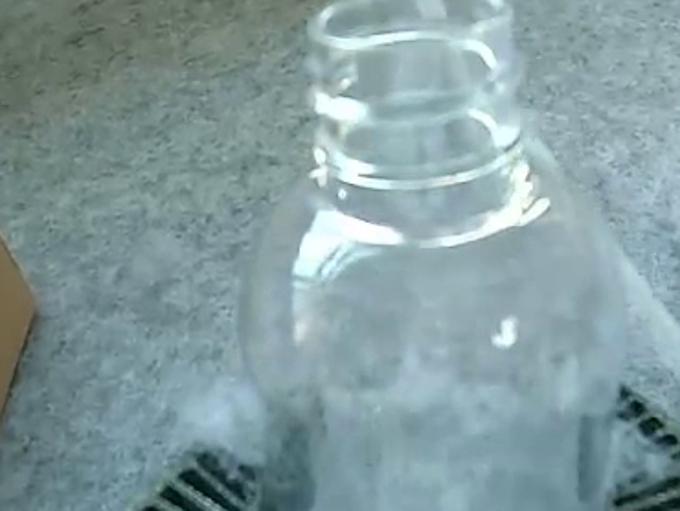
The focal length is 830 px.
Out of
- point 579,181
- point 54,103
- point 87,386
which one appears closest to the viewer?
point 87,386

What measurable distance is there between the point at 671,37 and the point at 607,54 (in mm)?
25

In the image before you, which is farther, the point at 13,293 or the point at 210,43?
the point at 210,43

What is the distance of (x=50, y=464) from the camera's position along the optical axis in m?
0.22

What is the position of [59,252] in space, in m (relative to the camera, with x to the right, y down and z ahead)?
(-0.092, -0.001, 0.274)

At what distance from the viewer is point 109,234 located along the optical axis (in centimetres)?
27.7

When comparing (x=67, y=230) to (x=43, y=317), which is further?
(x=67, y=230)

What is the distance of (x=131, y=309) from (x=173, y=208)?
4.4cm

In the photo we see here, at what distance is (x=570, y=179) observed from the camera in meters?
0.27

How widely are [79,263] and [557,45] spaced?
191mm

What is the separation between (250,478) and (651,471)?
50 mm

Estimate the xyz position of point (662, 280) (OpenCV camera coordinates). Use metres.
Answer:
(0.092, 0.007, 0.235)

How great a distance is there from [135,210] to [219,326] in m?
0.06

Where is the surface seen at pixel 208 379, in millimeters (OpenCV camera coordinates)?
(-37, 35, 232)

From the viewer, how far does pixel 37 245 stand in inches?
10.95

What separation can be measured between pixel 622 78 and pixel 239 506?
0.799 feet

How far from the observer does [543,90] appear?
11.77 inches

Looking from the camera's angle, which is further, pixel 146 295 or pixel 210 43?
pixel 210 43

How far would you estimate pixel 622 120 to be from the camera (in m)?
0.28

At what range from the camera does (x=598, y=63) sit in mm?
305

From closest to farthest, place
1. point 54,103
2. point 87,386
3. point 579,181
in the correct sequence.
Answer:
point 87,386
point 579,181
point 54,103

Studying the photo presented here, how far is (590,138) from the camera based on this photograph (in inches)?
10.98

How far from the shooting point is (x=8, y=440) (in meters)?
0.23
